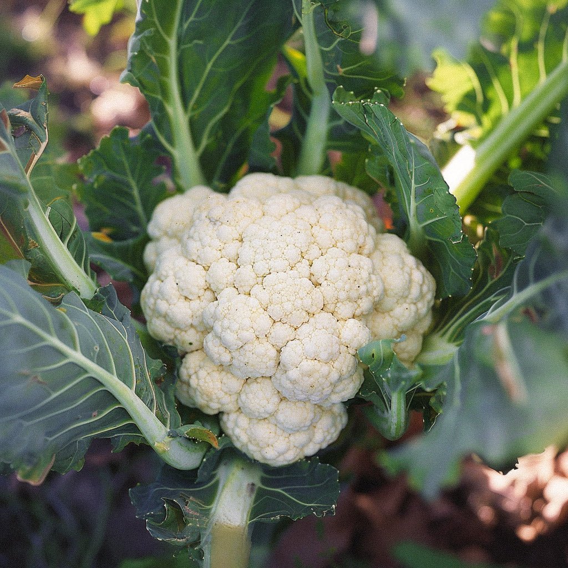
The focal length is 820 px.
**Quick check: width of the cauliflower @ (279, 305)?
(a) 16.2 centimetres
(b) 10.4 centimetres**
a

